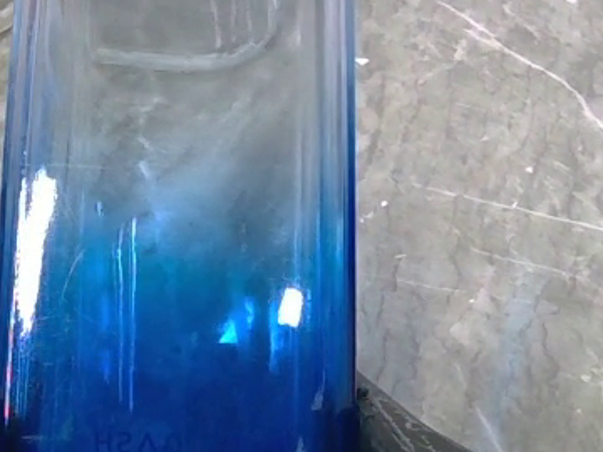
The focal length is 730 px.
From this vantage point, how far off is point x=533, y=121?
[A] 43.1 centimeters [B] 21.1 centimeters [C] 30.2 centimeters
C
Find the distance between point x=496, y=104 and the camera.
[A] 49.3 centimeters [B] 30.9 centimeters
B
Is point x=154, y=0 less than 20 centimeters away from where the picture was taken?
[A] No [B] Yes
B
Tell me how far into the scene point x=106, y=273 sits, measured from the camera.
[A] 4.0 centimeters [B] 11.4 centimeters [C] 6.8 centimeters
B
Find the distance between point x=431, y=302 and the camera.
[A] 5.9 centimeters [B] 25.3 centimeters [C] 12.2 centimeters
B
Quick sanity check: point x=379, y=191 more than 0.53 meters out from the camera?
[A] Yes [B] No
B
